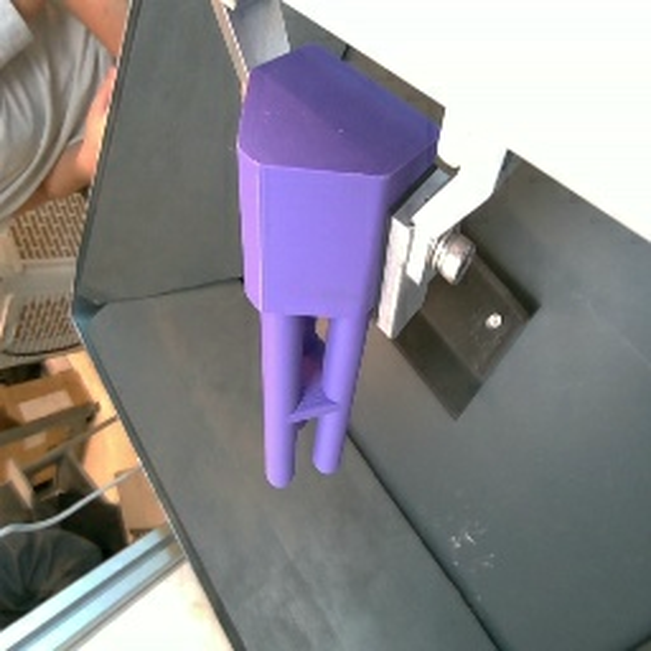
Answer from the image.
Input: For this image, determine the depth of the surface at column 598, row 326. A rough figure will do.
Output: roughly 13 inches
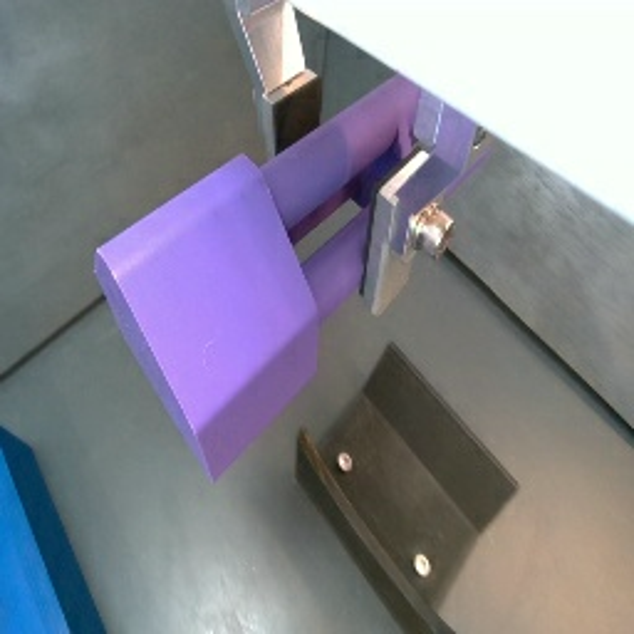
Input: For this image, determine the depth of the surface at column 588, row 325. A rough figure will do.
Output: roughly 13 inches
